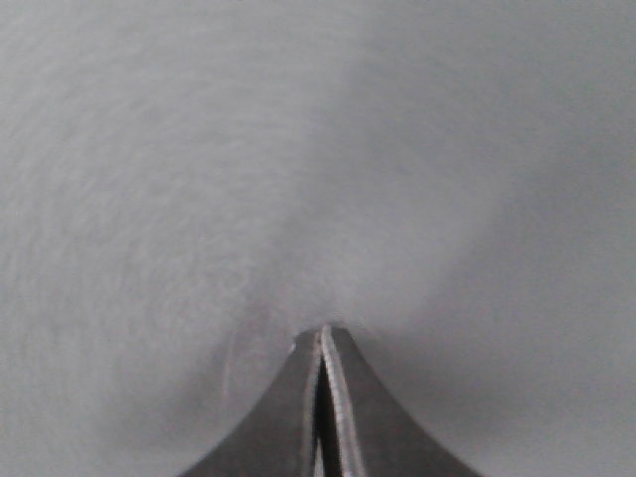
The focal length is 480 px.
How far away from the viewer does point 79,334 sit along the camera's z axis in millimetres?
101

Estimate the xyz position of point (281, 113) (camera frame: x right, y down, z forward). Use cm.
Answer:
(-0.8, -2.4, 10.3)

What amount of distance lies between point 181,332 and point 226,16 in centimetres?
6.6

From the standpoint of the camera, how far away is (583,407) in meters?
0.116

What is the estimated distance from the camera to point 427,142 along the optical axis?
102 millimetres

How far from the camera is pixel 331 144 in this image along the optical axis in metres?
0.105

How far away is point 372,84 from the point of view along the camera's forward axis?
0.101 meters

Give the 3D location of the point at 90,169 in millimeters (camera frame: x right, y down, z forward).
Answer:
(-45, -11, 96)

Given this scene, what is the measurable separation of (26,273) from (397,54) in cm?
8.5

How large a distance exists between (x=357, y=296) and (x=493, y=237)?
0.106 feet

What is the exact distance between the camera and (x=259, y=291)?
0.109m

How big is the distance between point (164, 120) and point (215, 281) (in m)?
0.035

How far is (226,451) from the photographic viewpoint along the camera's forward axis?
6.7 cm

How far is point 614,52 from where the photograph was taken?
0.326 ft

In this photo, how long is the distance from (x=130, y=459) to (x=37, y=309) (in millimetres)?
40

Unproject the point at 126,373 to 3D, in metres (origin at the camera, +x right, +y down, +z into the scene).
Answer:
(-0.042, 0.031, 0.106)

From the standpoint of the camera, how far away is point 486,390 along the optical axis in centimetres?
11.4

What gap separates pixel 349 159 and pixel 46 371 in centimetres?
7.7
